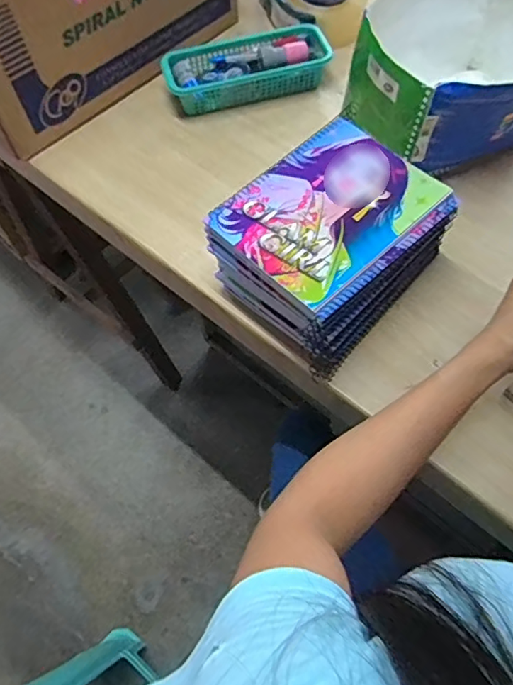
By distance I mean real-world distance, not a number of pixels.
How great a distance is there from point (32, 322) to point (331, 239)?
1.462 metres

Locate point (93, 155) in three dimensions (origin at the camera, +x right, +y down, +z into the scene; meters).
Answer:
(-0.224, -0.256, 0.732)

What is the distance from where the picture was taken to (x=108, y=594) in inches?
51.92

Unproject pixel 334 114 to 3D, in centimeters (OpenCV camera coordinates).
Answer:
(11.2, -32.8, 76.8)

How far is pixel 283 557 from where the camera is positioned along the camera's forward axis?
36.2 centimetres

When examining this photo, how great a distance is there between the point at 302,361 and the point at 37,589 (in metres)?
1.148

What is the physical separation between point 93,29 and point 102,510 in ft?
3.668

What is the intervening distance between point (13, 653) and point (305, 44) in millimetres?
1429

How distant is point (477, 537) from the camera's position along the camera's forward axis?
0.543m

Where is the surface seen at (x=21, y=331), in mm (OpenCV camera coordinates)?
(-754, -35, 1712)

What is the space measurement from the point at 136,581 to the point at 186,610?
5.69 inches

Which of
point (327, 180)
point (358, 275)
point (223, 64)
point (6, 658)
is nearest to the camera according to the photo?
point (358, 275)

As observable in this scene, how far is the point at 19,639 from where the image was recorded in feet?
4.226

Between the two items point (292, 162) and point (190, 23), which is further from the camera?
point (190, 23)

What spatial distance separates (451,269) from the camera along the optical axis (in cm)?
62.3

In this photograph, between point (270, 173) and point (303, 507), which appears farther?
point (270, 173)

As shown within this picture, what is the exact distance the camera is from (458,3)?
0.707 m

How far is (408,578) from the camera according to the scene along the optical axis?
30.9cm

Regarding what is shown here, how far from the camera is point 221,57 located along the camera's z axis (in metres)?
0.773

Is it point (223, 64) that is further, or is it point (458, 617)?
point (223, 64)

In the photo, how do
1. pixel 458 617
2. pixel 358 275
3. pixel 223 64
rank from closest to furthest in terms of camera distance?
pixel 458 617, pixel 358 275, pixel 223 64

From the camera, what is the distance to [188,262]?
0.633m

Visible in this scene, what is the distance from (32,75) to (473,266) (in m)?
0.584
